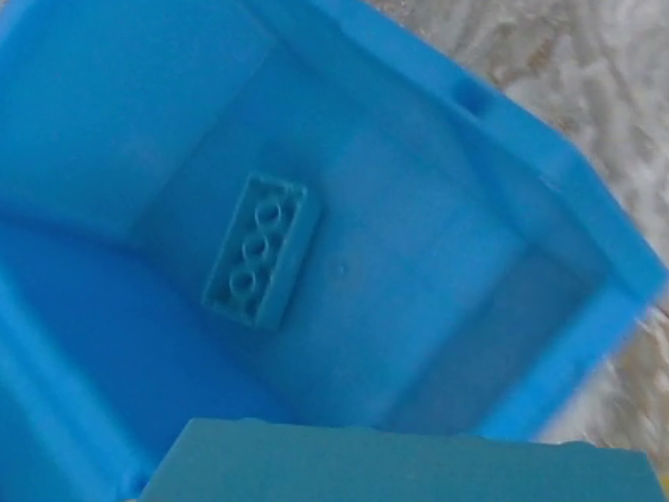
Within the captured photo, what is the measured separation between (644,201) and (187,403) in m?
0.195

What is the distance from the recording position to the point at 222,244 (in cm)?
29.0

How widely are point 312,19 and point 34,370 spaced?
0.469ft

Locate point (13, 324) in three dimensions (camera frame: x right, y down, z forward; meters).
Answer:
(-0.103, 0.024, 0.209)

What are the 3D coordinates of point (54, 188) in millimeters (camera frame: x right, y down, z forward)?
(-124, -27, 291)

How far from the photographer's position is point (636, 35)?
0.261 m

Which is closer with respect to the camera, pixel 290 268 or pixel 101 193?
pixel 290 268

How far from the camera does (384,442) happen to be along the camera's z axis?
7.2cm

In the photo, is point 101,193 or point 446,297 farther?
point 101,193

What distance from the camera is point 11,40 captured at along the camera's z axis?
243mm

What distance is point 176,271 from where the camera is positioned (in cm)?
32.3

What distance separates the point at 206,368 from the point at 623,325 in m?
0.165

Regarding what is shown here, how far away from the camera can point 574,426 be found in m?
0.236

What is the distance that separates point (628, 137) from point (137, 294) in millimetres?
221

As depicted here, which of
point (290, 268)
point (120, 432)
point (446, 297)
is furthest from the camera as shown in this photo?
point (290, 268)

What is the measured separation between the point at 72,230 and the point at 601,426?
0.244 m

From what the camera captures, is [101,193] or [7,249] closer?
[7,249]

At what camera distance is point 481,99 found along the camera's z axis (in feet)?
0.533

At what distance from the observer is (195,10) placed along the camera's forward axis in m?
0.281

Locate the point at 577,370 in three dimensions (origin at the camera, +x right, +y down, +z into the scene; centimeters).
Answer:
(7.7, 3.8, 19.0)

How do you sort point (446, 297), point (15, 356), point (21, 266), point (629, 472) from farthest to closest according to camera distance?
point (446, 297)
point (21, 266)
point (15, 356)
point (629, 472)

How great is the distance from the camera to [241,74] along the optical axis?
32.4 cm

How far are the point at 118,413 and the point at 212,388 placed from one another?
0.062m
